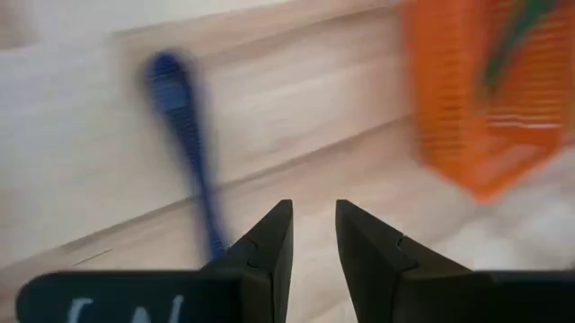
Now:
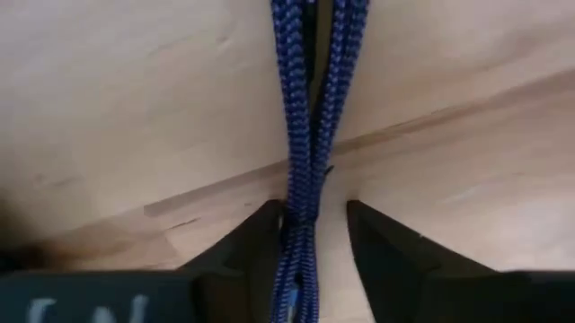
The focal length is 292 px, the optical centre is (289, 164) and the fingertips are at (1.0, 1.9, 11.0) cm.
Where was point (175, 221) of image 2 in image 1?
[87, 254]
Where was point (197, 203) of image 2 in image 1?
[110, 237]
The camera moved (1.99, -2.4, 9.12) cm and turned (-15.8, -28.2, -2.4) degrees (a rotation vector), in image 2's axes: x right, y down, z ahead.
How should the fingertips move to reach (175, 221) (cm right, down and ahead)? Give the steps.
In image 1: (87, 254)
Lens distortion: small
With the camera's turn undone = (87, 254) rotated by (15.8, 28.2, 2.4) degrees = (259, 157)
Disparity in x = 259 − 175 = 84 px
Pixels from centre = 259 − 289 = -30 px
Depth = (focal length × move right − pixels from centre × move ahead) / disparity = (292 × 1.99 − (-30) × 9.12) / 84 = (581.08 − (-273.6)) / 84 = 854.68 / 84 = 10.2 cm
Right of the camera = (x − centre x) × depth / focal length = (175 − 289) × 10.2 / 292 = -4.0 cm
Down from the camera = (y − centre y) × depth / focal length = (221 − 164) × 10.2 / 292 = 2.0 cm
From the fingertips = (right, down, depth) − fingertips = (-4.0, 2.0, 10.2) − (1.0, 1.9, 11.0) = (-5.0, 0.1, -0.8) cm
Between the fingers? no
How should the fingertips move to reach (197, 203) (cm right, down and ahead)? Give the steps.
In image 1: (110, 237)
Lens distortion: small
With the camera's turn undone = (110, 237) rotated by (15.8, 28.2, 2.4) degrees = (274, 146)
Disparity in x = 274 − 197 = 77 px
Pixels from centre = 274 − 289 = -15 px
Depth = (focal length × move right − pixels from centre × move ahead) / disparity = (292 × 1.99 − (-15) × 9.12) / 77 = (581.08 − (-136.8)) / 77 = 717.88 / 77 = 9.3 cm
Right of the camera = (x − centre x) × depth / focal length = (197 − 289) × 9.3 / 292 = -2.9 cm
Down from the camera = (y − centre y) × depth / focal length = (203 − 164) × 9.3 / 292 = 1.2 cm
From the fingertips = (right, down, depth) − fingertips = (-2.9, 1.2, 9.3) − (1.0, 1.9, 11.0) = (-3.9, -0.7, -1.7) cm
Between the fingers? maybe
